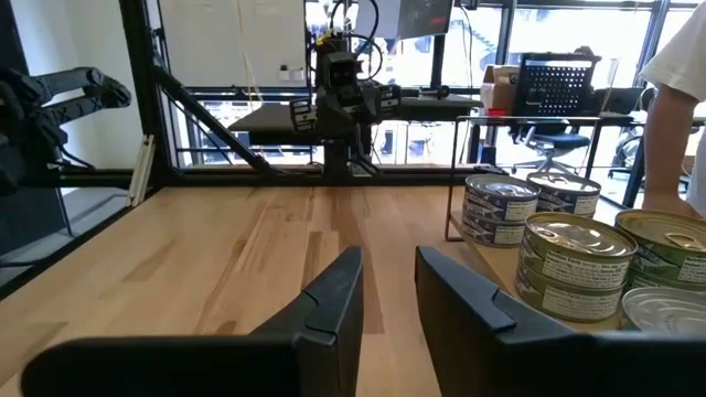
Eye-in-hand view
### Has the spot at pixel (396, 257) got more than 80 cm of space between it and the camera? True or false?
false

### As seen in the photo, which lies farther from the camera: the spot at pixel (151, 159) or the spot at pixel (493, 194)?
spot at pixel (151, 159)

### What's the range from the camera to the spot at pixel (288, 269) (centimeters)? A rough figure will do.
45

